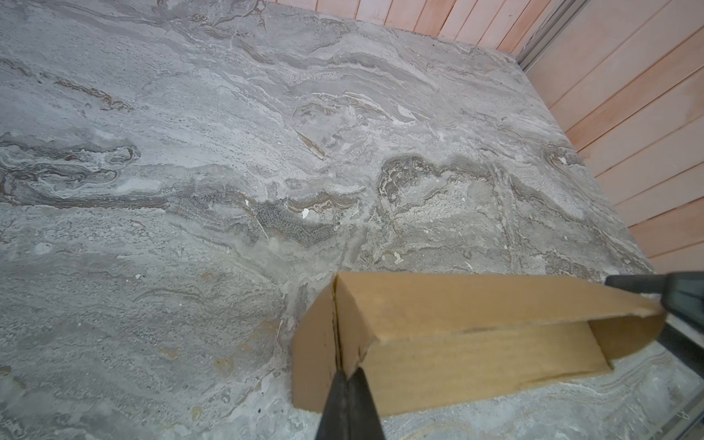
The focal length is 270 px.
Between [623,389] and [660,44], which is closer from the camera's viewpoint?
[623,389]

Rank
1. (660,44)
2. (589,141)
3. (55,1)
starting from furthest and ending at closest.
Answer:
(589,141) > (660,44) > (55,1)

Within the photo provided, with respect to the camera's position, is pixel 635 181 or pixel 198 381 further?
pixel 635 181

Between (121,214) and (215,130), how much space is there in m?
0.13

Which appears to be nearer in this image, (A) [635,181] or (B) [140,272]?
(B) [140,272]

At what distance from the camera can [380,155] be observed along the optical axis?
0.39m

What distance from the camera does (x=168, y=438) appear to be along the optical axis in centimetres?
18.5

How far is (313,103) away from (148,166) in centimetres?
21.6

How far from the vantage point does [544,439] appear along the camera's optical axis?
0.28 m

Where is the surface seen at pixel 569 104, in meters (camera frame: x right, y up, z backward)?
(0.518, 0.256, -0.656)

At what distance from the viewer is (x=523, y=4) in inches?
24.06

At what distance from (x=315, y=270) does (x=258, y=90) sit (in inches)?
9.44

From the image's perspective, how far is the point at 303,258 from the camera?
27.8 centimetres

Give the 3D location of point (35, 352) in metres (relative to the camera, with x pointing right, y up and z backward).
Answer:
(-0.223, -0.087, -0.182)

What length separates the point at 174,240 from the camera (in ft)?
0.80

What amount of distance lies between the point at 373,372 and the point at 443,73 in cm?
54.7

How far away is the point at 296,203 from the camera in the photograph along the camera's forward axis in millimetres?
304

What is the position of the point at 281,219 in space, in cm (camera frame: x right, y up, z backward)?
(-7.7, 0.0, -29.0)

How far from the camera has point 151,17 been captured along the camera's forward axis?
35.5 cm

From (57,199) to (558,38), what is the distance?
944mm

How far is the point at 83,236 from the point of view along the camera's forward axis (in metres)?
0.22

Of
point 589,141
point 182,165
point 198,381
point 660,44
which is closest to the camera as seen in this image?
point 198,381

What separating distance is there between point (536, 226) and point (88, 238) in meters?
0.56
